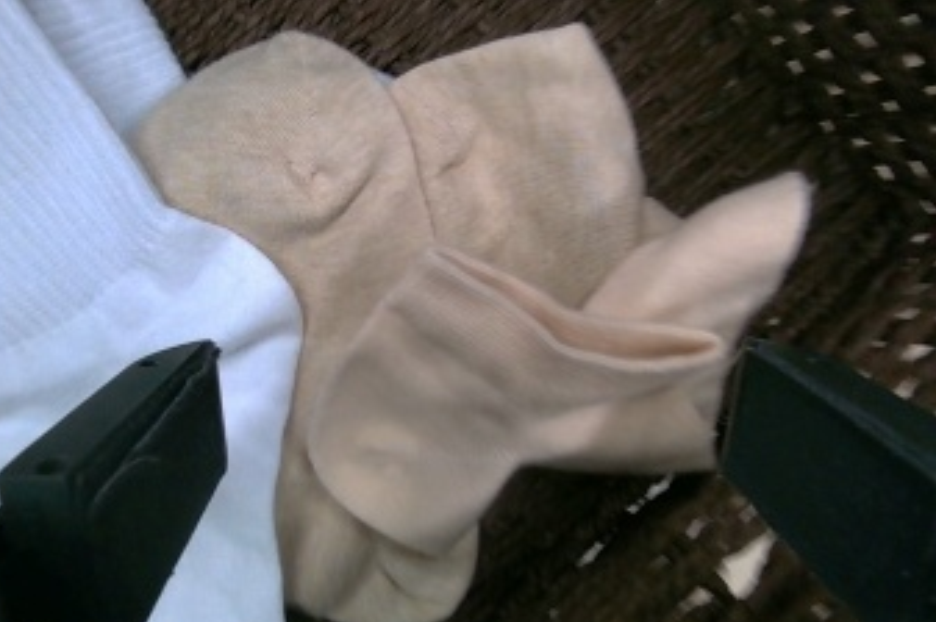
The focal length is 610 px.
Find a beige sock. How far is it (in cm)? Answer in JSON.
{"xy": [492, 381], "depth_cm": 13.3}
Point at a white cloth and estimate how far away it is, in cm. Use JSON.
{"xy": [84, 279], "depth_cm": 14.3}
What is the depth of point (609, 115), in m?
0.147
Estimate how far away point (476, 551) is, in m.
0.179
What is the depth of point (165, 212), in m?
0.138
